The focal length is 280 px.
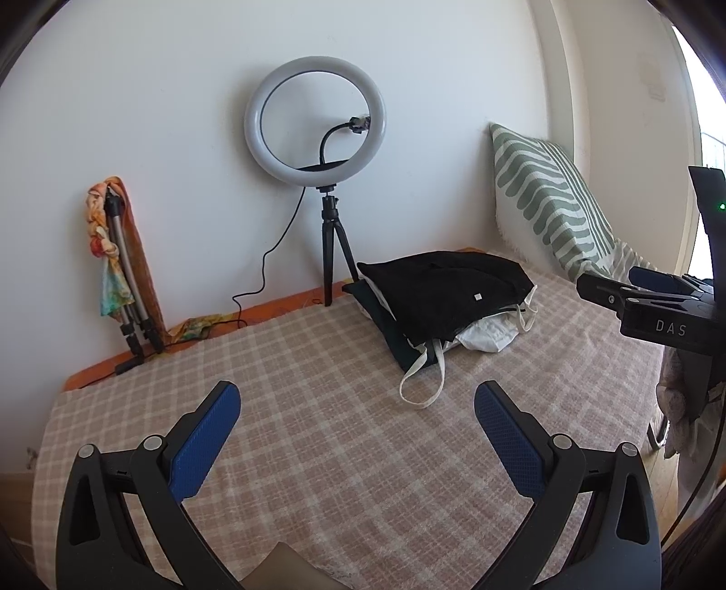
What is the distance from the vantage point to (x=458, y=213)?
750 millimetres

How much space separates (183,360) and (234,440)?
0.697ft

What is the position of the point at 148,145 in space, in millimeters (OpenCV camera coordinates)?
(-367, -272, 326)

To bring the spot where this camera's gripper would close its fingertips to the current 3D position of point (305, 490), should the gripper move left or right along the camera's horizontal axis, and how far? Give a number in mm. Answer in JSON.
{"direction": "left", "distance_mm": 51}

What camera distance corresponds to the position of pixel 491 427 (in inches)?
3.44

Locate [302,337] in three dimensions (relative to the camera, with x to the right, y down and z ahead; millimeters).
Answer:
(-91, 59, 445)

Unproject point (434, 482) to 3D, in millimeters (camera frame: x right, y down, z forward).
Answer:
(73, 172, 217)

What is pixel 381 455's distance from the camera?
0.827ft

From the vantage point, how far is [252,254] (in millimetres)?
518

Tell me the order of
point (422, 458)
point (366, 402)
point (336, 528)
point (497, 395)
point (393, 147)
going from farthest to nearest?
point (393, 147) > point (366, 402) > point (422, 458) > point (336, 528) > point (497, 395)

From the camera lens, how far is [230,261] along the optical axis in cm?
49.9

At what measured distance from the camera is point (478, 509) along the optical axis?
0.600 feet

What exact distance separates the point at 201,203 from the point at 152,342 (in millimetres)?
273

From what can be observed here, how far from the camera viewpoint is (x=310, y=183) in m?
0.460

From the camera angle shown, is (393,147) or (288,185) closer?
(288,185)

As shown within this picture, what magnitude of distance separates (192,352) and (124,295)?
0.162m

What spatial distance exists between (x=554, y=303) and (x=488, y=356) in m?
0.258

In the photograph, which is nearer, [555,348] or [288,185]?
[555,348]

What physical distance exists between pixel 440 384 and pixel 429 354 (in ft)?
0.141

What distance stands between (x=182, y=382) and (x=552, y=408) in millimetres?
516

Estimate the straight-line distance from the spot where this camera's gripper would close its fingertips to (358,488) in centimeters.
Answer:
16.7

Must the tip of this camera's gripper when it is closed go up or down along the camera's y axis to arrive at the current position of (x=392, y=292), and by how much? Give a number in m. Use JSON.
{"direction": "up", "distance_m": 0.046}

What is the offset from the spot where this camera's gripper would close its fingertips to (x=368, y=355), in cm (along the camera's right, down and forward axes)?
(1.4, 4.3, 26.6)

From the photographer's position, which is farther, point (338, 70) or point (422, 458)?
point (338, 70)

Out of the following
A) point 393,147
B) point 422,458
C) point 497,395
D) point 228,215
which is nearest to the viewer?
point 497,395

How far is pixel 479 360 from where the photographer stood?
1.180ft

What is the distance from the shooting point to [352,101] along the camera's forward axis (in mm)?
472
